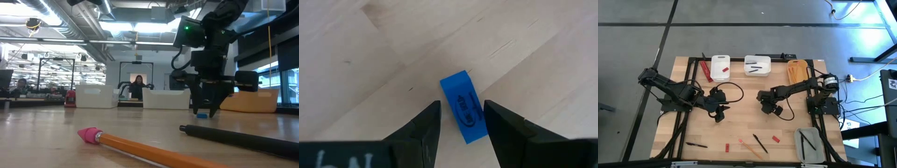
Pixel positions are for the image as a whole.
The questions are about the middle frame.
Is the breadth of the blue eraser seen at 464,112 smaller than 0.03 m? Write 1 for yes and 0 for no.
1
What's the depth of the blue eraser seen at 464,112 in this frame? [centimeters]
roughly 10.4 cm
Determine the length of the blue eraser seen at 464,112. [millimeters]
roughly 50 mm
